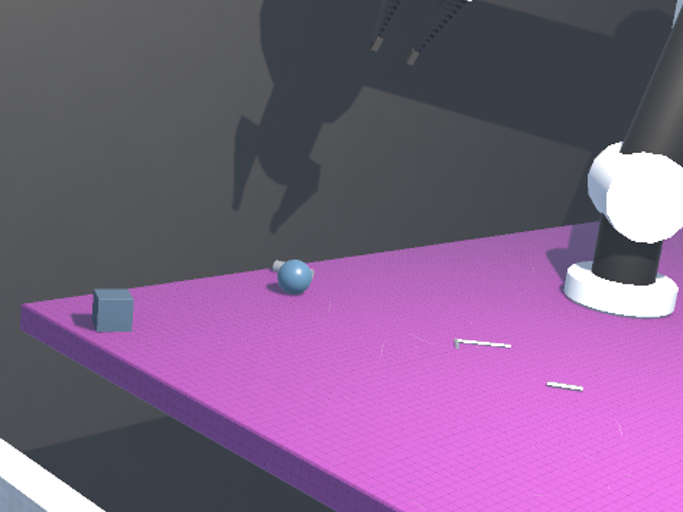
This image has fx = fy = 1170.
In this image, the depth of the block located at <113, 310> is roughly 4 ft.
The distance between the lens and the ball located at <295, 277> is 4 ft.
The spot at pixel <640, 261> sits 5 ft from the camera.
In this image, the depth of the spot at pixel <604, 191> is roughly 5 ft.
